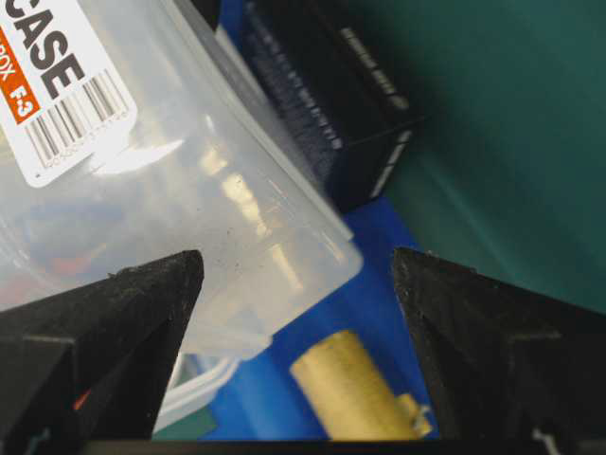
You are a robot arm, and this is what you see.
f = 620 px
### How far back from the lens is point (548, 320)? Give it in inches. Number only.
3.7

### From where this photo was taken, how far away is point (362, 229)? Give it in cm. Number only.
40.8

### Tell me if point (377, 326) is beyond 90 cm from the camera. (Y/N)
N.

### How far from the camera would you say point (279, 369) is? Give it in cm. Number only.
36.2

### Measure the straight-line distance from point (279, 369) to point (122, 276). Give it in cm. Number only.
24.8

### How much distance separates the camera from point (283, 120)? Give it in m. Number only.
0.396

